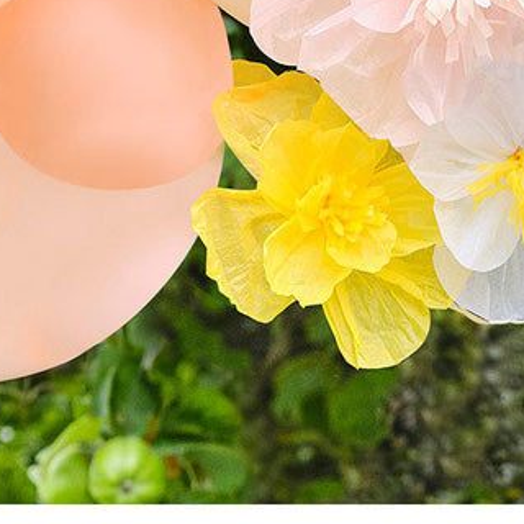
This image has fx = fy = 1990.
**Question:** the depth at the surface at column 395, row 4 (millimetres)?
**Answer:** 1031 mm

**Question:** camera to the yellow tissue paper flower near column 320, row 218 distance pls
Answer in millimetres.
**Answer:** 1095 mm

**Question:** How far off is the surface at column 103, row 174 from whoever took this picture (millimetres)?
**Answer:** 1150 mm

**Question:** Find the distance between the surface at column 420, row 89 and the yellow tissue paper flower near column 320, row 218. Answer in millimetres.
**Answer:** 104 mm

